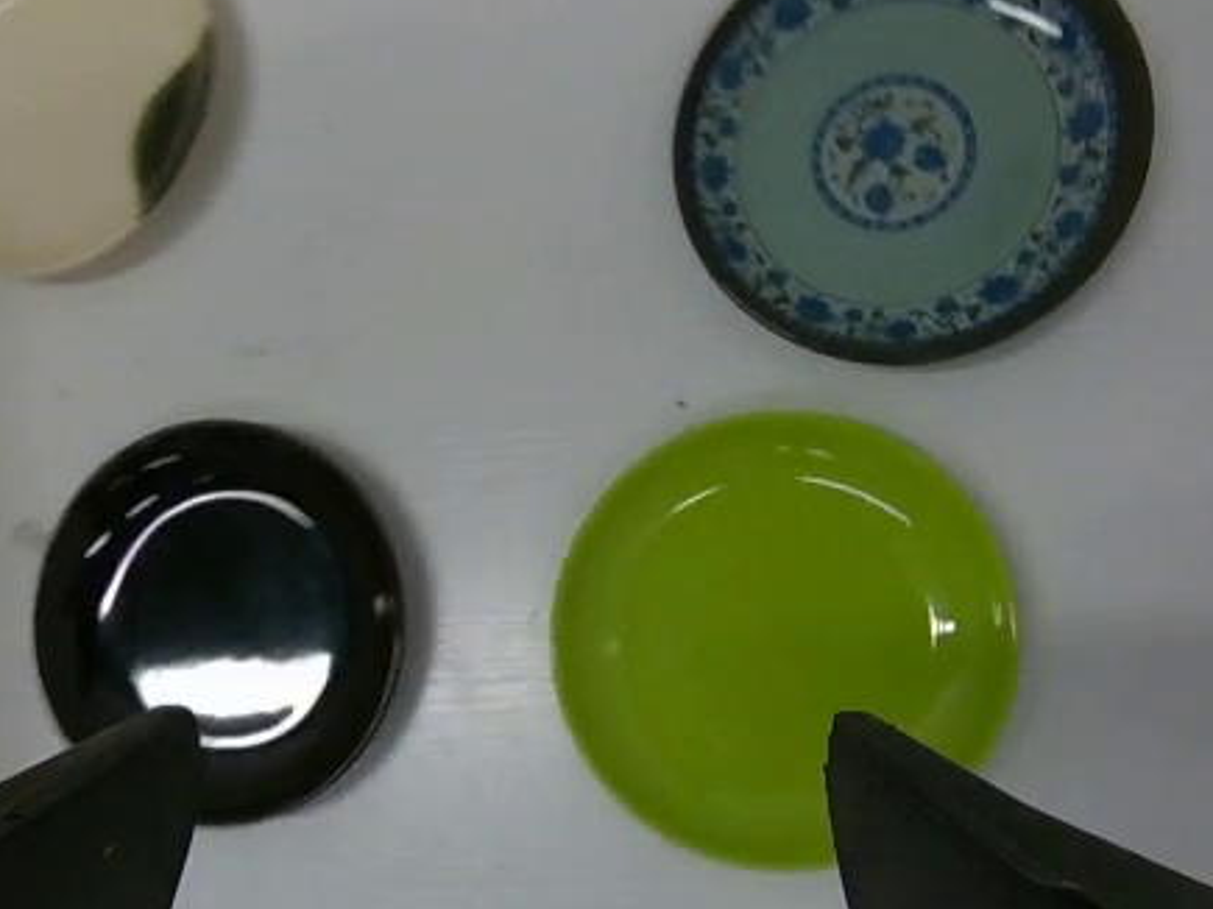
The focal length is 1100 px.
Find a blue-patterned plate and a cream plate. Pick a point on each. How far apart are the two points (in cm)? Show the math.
Blue-patterned plate: pixel (913, 129), depth ≈ 37.1 cm
Cream plate: pixel (46, 71), depth ≈ 44.6 cm
Difference across the image ≈ 33.6 cm
Depth difference = 44.6 - 37.1 = 7.5 cm
Total distance = √(difference across the image² + depth difference²) = √(33.6² + 7.5²) = 34.4 cm
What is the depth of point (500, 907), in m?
0.394
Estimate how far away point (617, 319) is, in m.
0.393
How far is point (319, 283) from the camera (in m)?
0.419
